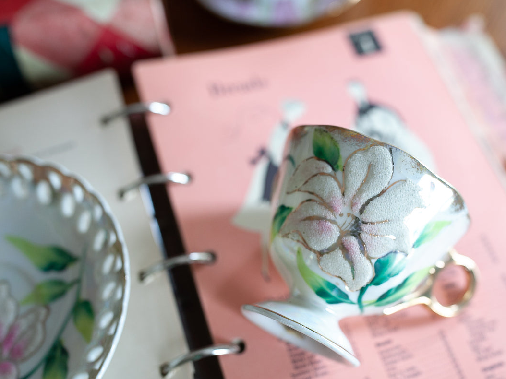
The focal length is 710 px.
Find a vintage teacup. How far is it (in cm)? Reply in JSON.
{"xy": [356, 238], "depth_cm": 24.2}
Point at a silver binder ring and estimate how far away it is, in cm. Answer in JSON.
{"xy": [201, 354], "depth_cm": 27.2}
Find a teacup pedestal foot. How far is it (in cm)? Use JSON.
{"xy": [304, 327], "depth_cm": 24.1}
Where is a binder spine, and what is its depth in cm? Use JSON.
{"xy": [181, 262], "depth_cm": 28.9}
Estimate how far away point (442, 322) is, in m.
0.29
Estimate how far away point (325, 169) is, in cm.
24.7
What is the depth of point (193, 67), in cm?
33.7
